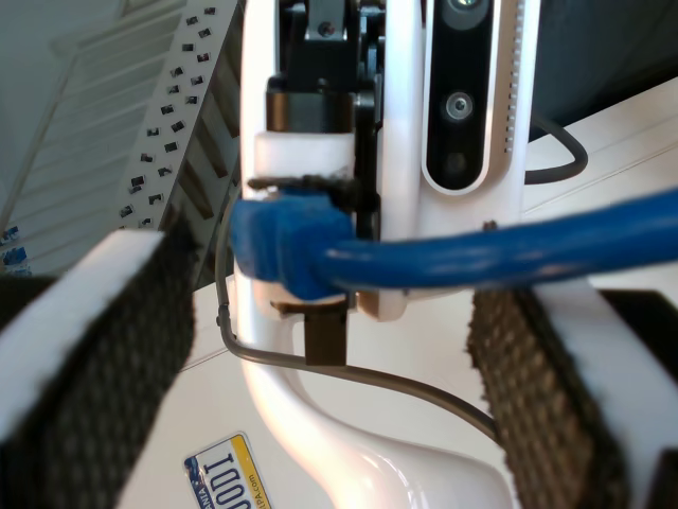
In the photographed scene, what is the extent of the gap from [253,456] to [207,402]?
0.515ft

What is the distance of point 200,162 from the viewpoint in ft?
12.192

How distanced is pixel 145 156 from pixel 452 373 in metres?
2.475

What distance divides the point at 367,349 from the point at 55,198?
249.8 cm

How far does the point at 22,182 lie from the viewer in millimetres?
3368

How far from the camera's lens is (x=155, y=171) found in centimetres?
340.8

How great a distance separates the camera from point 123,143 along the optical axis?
3.424 meters

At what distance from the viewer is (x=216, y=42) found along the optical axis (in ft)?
11.568

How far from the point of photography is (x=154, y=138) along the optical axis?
135.26 inches

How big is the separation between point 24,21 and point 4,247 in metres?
1.204

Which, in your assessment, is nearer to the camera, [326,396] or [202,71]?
[326,396]

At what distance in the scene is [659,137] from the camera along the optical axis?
167.4 centimetres

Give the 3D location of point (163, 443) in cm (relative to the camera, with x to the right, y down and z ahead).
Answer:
(-40.2, 42.1, 142.8)

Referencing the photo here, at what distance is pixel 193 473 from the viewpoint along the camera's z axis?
4.588 ft

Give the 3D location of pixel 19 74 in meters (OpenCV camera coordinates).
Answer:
(-1.725, -0.936, 3.427)

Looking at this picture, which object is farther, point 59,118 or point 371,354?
point 59,118
